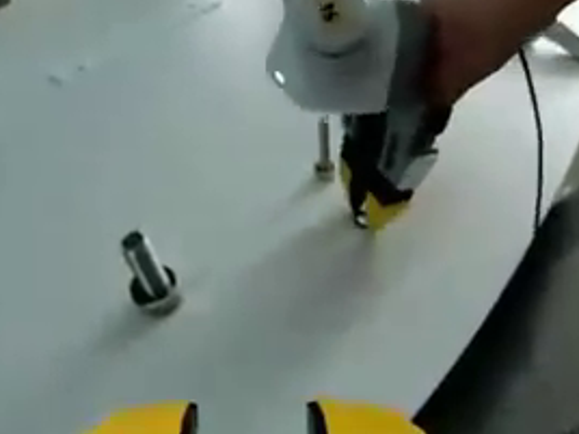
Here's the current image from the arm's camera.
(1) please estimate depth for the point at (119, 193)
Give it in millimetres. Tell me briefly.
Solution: Measured from the camera, the point at (119, 193) is 404 millimetres away.
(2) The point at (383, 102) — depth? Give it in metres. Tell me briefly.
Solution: Seen from the camera, the point at (383, 102) lies at a depth of 0.235 metres.
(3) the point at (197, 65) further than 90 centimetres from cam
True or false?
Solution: False
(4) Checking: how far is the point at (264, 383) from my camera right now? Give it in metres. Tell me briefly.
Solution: Measured from the camera, the point at (264, 383) is 0.281 metres away.
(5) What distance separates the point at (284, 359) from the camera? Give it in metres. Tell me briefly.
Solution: The point at (284, 359) has a depth from the camera of 0.292 metres.
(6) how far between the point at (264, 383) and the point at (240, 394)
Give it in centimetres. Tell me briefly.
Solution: Between the point at (264, 383) and the point at (240, 394), the distance is 1.7 centimetres.
